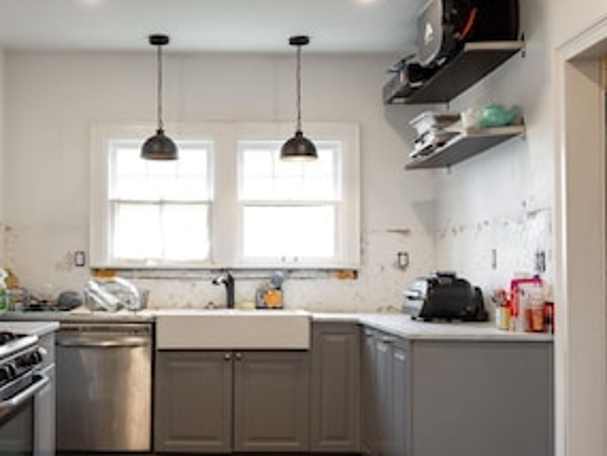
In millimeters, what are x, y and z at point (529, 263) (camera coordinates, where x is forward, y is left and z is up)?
(3520, -1042, -174)

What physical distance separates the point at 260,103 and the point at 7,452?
3.15m

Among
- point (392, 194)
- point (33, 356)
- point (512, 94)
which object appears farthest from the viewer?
point (392, 194)

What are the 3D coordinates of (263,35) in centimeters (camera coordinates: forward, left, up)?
(441, 26, 115)

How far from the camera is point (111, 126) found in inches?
185

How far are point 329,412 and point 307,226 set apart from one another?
1.30 meters

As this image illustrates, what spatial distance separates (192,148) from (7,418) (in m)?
2.89

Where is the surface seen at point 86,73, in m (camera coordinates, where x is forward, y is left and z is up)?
(4.70, 1.44, 1.02)

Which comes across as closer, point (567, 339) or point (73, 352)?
point (567, 339)

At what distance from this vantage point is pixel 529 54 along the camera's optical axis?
3.60 metres

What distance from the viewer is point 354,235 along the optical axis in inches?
190

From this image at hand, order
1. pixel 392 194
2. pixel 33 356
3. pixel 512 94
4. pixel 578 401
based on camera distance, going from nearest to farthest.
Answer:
pixel 33 356 < pixel 578 401 < pixel 512 94 < pixel 392 194

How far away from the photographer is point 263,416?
4.08 metres

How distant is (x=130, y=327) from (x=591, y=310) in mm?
2359

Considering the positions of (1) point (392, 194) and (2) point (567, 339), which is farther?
(1) point (392, 194)

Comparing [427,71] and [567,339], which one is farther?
[427,71]

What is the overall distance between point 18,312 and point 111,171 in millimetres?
1158

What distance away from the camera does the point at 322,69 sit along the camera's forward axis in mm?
4903

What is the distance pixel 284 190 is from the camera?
4.87 m

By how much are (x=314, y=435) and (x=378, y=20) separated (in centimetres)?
239

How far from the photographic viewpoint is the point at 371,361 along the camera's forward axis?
3.95m

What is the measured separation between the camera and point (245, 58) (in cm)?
486

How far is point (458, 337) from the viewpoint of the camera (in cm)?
319
